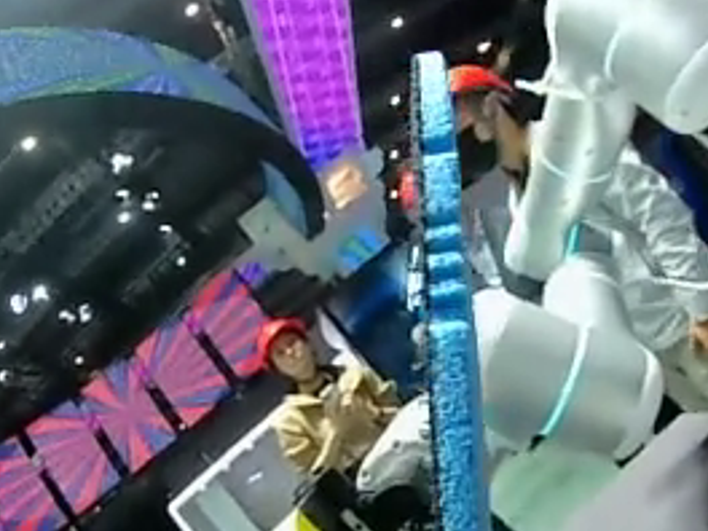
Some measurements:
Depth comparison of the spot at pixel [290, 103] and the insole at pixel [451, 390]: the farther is the spot at pixel [290, 103].
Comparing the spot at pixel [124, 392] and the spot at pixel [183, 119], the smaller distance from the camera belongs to the spot at pixel [183, 119].
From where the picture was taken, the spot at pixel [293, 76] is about 581 cm away.
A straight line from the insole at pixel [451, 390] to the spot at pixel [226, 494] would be 704 cm long.
